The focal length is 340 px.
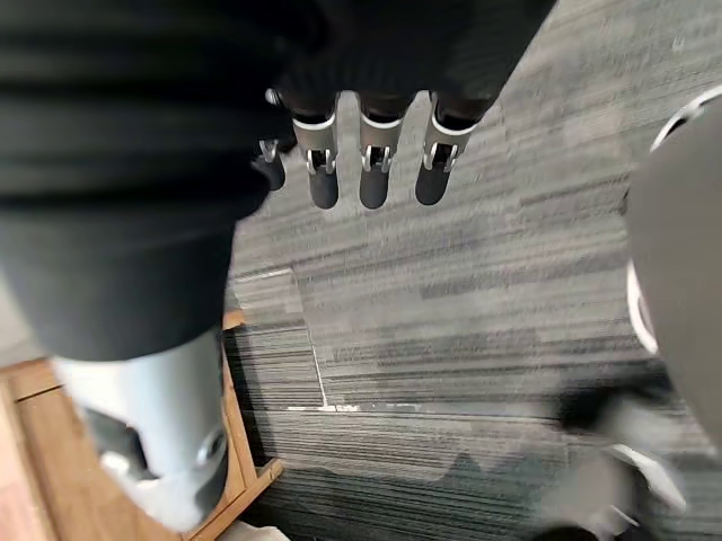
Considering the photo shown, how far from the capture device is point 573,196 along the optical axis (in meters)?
0.475

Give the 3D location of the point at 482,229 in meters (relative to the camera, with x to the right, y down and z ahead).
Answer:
(0.205, -0.086, 0.536)

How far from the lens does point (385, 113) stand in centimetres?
12.4

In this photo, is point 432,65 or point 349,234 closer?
point 432,65

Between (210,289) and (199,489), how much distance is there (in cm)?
5.2

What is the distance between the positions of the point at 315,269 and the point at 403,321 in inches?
8.29

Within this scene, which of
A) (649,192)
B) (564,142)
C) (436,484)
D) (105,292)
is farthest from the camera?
(436,484)

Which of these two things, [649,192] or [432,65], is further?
[649,192]

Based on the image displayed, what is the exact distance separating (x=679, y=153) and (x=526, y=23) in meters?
0.149

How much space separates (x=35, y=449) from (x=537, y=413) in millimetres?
738

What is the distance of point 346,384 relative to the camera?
0.712 m

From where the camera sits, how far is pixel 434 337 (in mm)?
603

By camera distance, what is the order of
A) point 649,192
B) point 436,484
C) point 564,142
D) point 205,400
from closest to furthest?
1. point 205,400
2. point 649,192
3. point 564,142
4. point 436,484

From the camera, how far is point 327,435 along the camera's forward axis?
75.3 cm

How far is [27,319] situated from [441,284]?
0.564 meters

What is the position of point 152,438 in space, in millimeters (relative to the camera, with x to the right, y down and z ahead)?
(-40, 31, 68)

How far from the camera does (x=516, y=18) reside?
0.203 feet

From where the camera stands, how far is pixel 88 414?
6.4 centimetres

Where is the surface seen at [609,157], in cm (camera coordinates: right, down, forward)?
(34.3, -16.8, 45.1)

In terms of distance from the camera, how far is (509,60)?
0.074 m

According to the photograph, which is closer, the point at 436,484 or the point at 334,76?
the point at 334,76

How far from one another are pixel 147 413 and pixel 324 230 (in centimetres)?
62.4

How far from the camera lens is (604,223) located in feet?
1.517
